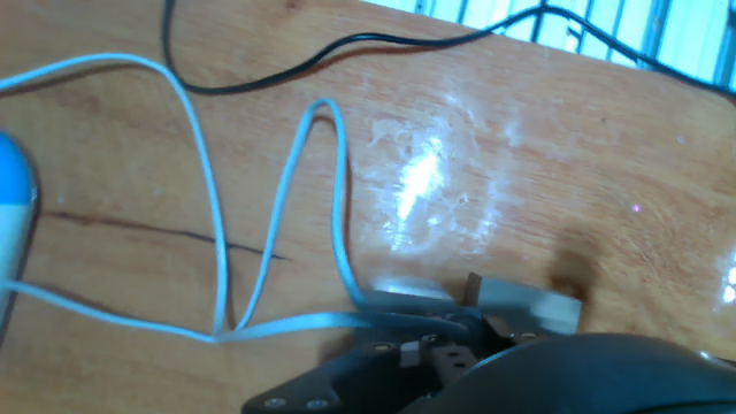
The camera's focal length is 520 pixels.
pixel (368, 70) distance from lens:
32 cm
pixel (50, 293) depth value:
32 cm
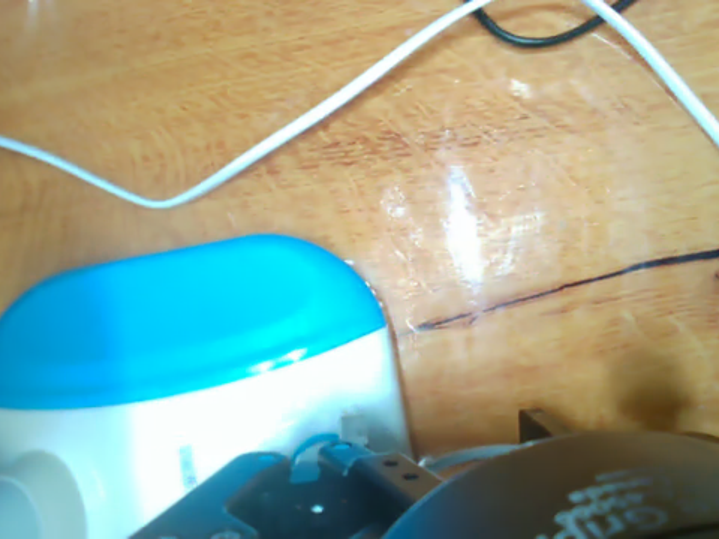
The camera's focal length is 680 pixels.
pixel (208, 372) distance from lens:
23 cm
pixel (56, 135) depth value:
28 cm
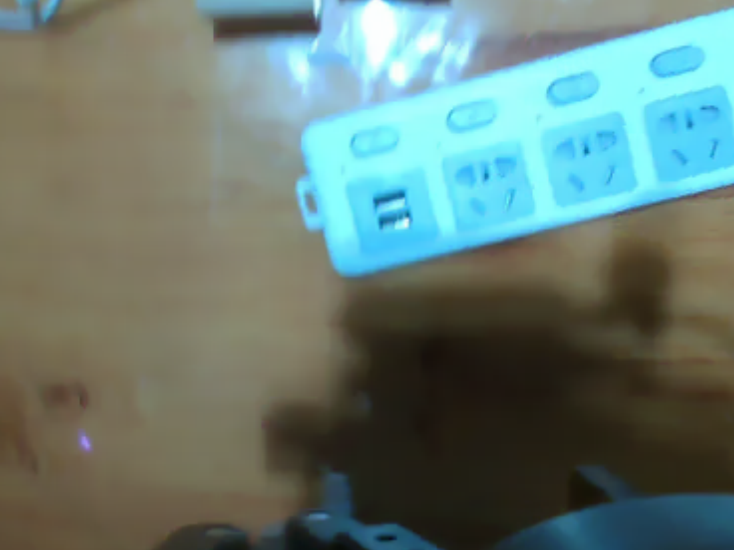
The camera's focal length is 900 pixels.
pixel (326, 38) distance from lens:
40 cm
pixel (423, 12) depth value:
40 cm
